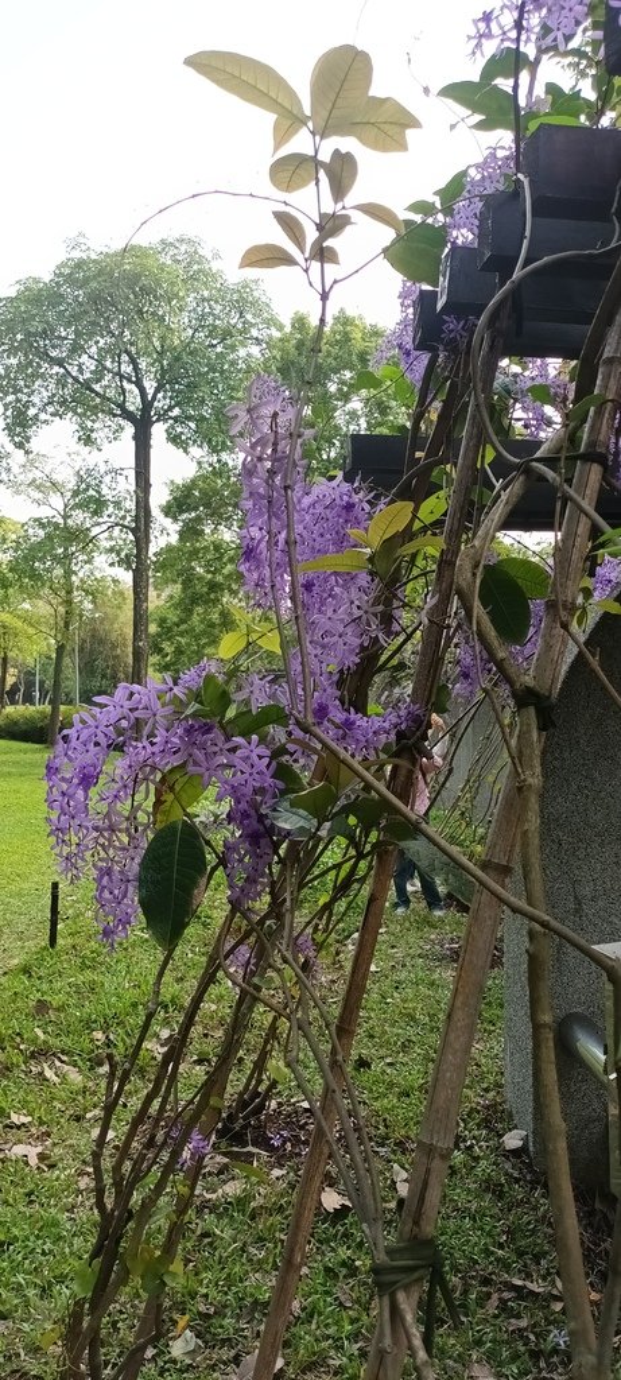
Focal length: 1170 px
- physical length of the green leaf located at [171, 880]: 0.14 metres
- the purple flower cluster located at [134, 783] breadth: 0.25 metres
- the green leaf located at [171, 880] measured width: 0.07 metres
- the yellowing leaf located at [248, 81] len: 0.13 metres
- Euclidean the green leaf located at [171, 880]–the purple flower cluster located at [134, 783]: 0.12 metres
